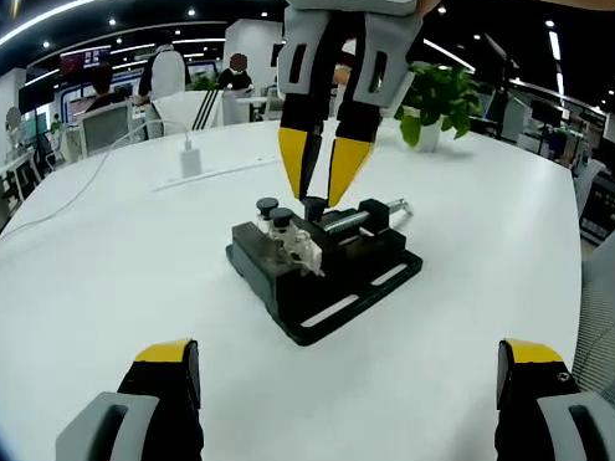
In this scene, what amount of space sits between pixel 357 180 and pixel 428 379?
0.368m

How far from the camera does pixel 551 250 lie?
264 mm

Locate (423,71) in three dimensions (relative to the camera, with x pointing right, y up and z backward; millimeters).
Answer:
(311, 456, -595)

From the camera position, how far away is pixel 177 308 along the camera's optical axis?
0.193 meters

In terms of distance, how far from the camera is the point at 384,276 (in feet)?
0.751

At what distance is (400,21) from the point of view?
10.6cm

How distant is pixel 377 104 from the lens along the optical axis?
131 mm

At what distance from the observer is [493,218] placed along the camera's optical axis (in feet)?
1.145

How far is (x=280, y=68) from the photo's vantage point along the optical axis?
143 millimetres

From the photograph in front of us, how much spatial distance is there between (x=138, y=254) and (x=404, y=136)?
69.6 cm

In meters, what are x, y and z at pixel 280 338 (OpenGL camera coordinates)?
(-0.021, -0.076, -0.175)

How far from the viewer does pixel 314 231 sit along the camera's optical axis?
21.5 cm

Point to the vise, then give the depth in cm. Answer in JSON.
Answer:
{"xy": [337, 281], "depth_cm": 20.6}

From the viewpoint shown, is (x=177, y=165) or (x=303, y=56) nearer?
(x=303, y=56)

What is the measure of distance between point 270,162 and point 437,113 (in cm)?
48.3

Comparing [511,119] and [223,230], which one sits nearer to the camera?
[223,230]

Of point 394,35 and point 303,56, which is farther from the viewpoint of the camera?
point 303,56

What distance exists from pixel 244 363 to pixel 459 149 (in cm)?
98.4
